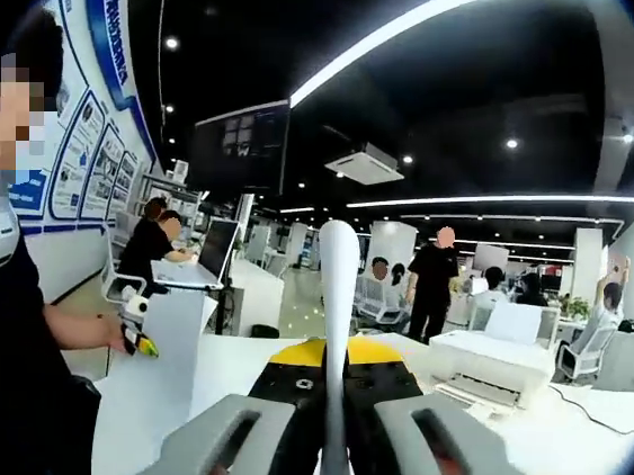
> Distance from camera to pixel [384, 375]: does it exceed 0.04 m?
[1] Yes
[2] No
1
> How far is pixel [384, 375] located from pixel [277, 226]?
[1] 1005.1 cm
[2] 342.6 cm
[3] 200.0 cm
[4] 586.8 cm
4
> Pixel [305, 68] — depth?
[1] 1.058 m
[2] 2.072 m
2
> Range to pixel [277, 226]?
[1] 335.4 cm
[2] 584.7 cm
2
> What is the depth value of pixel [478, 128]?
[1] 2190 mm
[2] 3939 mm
1
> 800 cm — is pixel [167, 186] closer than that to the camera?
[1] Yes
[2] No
1
